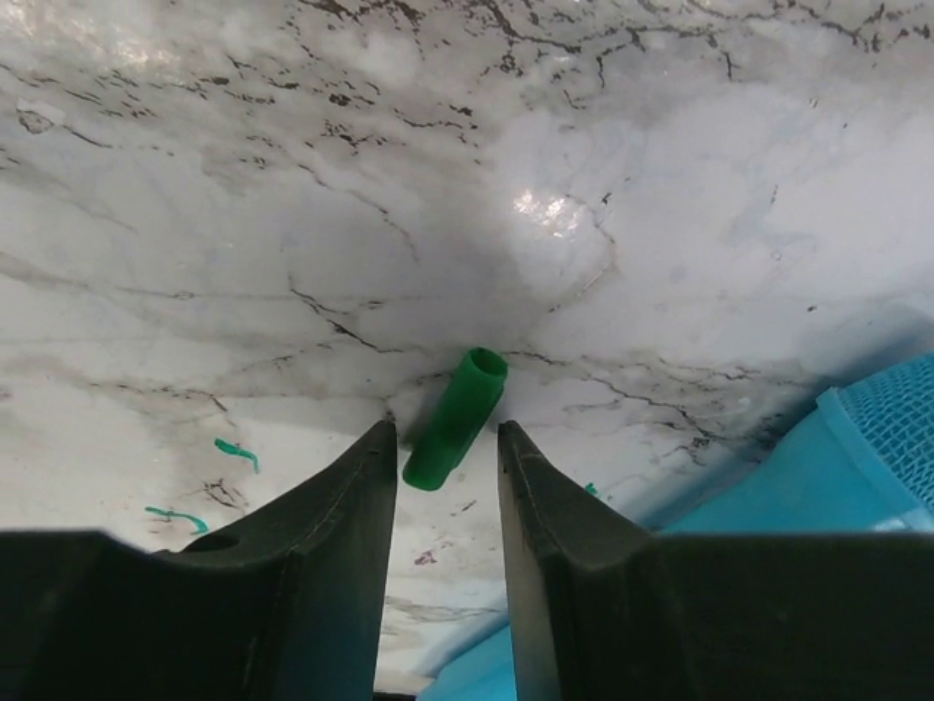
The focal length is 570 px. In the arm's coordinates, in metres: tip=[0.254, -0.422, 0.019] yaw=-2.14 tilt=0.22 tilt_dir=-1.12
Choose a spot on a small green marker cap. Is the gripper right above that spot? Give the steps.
Small green marker cap: pixel (472, 395)
Where the gripper would land: (446, 429)
Gap right in the picture: about 0.006 m
Gap up in the picture: about 0.016 m
Picture right, in the arm's axes = (cos(yaw), sin(yaw)) = (cos(-2.14), sin(-2.14)) = (-0.539, -0.842)
Picture up, in the arm's axes = (-sin(yaw), cos(yaw)) = (0.842, -0.539)
Move = gap right * picture right + gap up * picture up = 0.006 * (-0.539, -0.842) + 0.016 * (0.842, -0.539) = (0.010, -0.014) m
New position = tip + move = (0.254, -0.422) + (0.010, -0.014) = (0.264, -0.436) m
Distance to move = sqrt(0.010^2 + (-0.014)^2) = 0.017 m
Lined up (within 0.02 m)? 0.017 < 0.02, so yes
